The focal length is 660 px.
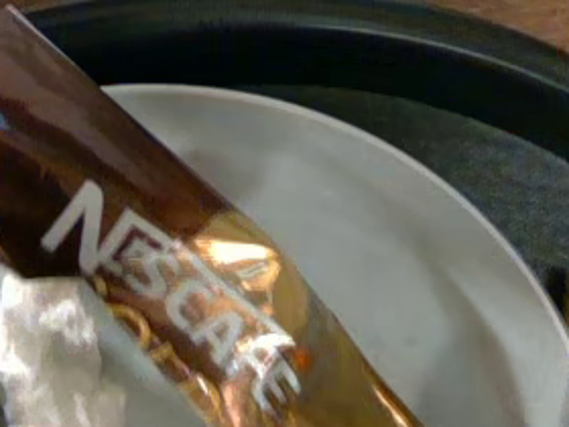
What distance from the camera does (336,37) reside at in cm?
13.8

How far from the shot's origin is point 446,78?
15.0cm

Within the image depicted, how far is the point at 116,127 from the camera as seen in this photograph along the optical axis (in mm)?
102

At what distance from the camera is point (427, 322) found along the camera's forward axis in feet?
0.506

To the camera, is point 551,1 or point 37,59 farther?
point 551,1

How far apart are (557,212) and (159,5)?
0.364 ft

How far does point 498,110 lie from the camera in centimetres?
15.8

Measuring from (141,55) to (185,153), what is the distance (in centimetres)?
2.1

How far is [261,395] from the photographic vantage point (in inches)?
4.12

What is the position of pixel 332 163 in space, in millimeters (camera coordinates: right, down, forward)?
(10, -11, 139)

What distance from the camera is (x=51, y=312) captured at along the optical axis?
0.110 m

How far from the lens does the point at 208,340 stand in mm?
102

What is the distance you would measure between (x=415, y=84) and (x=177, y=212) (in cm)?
7.4

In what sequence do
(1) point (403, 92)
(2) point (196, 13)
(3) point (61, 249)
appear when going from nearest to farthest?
(3) point (61, 249)
(2) point (196, 13)
(1) point (403, 92)

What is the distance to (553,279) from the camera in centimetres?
16.8

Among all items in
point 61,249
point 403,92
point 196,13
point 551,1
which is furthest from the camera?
point 551,1

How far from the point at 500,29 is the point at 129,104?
0.276 feet

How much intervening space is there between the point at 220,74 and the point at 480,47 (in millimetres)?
58

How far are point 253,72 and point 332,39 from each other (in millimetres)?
18

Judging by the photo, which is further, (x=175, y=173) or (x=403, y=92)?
(x=403, y=92)

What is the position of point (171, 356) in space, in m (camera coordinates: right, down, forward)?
(-0.017, 0.022, 0.102)

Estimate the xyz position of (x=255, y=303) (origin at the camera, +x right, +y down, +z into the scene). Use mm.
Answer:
(-5, 14, 105)
